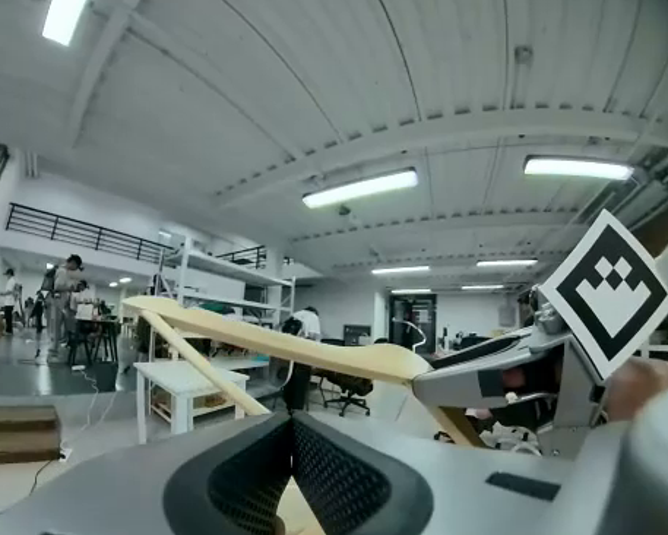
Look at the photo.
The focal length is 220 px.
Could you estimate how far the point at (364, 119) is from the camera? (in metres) 1.82 m
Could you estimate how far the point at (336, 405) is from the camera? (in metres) 2.90 m
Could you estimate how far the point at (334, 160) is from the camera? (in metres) 2.09 m
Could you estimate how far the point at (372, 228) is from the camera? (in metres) 3.85 m
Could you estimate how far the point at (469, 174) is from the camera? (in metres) 2.43 m
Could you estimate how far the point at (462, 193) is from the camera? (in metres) 2.79 m
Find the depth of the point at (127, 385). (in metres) 1.64 m
